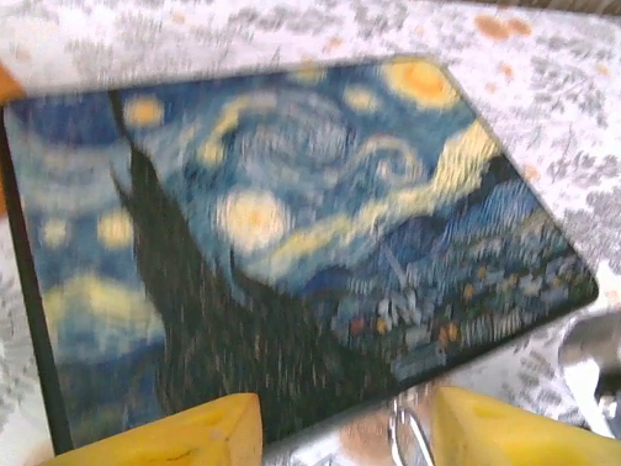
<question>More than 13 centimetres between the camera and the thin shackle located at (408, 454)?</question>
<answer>Yep.</answer>
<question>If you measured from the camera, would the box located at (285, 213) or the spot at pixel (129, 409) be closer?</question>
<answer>The spot at pixel (129, 409).</answer>
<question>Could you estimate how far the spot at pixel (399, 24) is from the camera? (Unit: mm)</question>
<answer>466 millimetres.</answer>
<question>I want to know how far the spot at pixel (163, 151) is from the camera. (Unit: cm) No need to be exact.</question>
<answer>22 centimetres.</answer>
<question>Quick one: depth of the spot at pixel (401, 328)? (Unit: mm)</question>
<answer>195 millimetres.</answer>
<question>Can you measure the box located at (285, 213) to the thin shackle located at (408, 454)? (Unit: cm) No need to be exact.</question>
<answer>15 centimetres.</answer>
